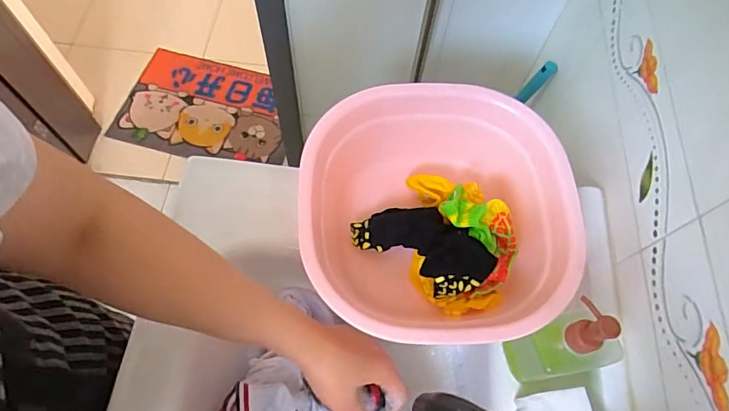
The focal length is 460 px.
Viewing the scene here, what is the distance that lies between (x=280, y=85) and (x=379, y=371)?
0.685 meters

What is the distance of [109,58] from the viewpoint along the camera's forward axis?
1704mm

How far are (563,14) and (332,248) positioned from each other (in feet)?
1.781

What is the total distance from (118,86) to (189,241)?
5.104 feet

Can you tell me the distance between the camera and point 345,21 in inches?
32.90

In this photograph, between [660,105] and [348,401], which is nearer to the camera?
[348,401]

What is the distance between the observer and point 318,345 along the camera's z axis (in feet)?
1.352

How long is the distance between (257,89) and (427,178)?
122.0 cm

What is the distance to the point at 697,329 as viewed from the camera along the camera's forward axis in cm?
37.5

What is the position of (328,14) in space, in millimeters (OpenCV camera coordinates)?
(-65, -345, 825)

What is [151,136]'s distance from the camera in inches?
60.31

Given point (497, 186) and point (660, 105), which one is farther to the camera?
point (497, 186)

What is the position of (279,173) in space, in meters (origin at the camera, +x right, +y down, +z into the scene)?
(-0.105, -0.040, 0.566)

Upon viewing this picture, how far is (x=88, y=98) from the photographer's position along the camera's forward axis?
1481 mm

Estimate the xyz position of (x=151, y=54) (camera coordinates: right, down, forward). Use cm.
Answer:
(-80.6, -57.1, 172.5)

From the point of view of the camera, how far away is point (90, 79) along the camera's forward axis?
65.55 inches

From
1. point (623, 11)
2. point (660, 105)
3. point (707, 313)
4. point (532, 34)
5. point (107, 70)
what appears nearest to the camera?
point (707, 313)

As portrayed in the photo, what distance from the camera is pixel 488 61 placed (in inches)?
33.00

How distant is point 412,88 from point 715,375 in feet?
1.215

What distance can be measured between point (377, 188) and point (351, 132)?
0.282 ft

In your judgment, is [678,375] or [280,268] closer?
[678,375]

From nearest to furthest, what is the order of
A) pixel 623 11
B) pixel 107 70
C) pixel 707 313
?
pixel 707 313 → pixel 623 11 → pixel 107 70

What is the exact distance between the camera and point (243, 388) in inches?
17.83
